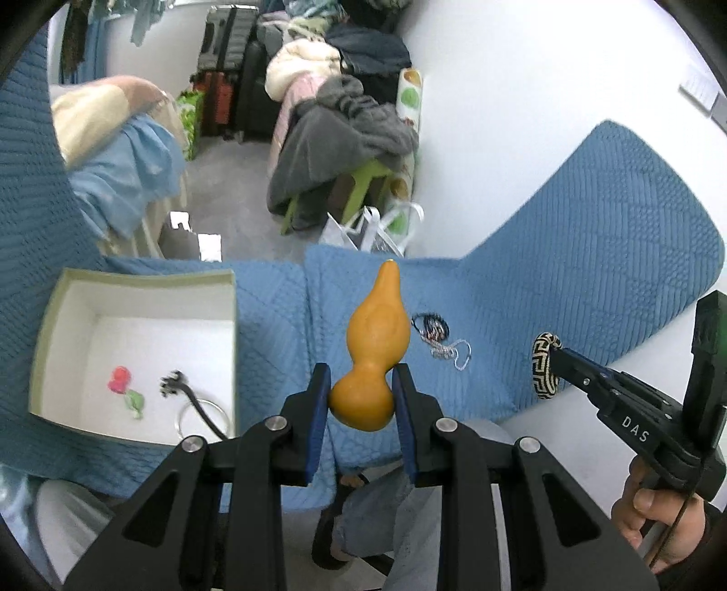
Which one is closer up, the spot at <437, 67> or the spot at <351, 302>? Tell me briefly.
the spot at <351, 302>
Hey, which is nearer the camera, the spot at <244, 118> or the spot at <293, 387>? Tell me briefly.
The spot at <293, 387> is nearer the lens.
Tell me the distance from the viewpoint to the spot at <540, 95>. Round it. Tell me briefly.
It's about 43 cm away.
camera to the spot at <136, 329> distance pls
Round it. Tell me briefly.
It's 29 cm away.
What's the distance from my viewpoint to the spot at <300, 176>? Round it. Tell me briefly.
It's about 80 cm away.
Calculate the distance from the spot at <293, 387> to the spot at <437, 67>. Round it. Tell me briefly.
Close to 115 cm.
